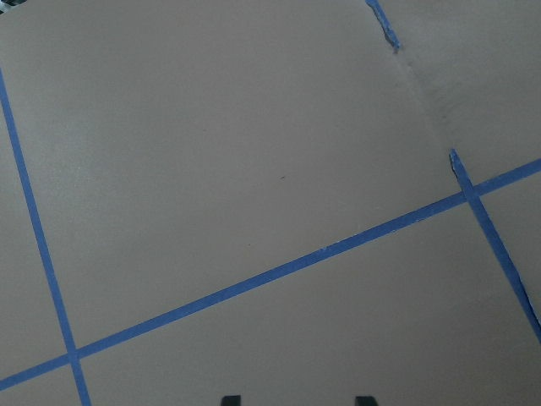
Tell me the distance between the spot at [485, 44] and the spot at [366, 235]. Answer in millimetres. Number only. 203
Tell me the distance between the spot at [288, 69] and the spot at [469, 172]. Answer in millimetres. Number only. 193
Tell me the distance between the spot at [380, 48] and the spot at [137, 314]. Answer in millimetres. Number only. 346
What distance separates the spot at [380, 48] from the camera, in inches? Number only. 14.6
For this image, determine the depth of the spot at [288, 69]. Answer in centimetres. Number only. 38.6
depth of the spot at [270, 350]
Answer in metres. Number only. 0.354
